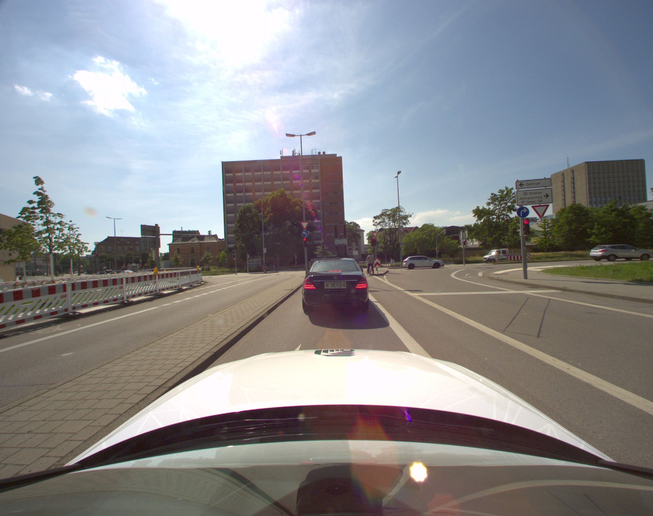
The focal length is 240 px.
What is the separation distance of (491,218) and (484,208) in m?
2.81

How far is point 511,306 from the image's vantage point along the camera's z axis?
7138mm

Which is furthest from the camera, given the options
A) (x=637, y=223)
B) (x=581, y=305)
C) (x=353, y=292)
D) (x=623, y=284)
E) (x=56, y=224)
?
(x=637, y=223)

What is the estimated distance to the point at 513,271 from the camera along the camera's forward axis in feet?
57.2

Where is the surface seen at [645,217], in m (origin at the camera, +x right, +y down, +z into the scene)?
(72.33, -8.89, 56.19)

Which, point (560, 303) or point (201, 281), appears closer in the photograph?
point (560, 303)

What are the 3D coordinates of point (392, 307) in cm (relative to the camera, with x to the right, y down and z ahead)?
(187, 151, 738)

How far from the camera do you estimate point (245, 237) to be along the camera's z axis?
57.7m

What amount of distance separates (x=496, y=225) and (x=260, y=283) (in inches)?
2003

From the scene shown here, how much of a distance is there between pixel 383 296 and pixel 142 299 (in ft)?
34.0

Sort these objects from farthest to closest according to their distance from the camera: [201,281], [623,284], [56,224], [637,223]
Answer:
[637,223], [201,281], [56,224], [623,284]

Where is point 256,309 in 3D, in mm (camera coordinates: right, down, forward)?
(-2074, 1440, 6802)

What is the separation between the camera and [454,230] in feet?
258

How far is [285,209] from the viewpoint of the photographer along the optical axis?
195 ft

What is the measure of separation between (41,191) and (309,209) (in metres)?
56.7

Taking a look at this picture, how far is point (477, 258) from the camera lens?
165ft

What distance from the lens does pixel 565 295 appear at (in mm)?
8720

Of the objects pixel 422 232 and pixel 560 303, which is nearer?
pixel 560 303

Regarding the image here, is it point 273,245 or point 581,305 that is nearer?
point 581,305

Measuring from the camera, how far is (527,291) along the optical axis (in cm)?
983

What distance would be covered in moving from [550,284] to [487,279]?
161 inches

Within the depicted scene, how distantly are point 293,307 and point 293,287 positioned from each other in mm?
4527

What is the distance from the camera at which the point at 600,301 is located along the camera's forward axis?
24.4ft
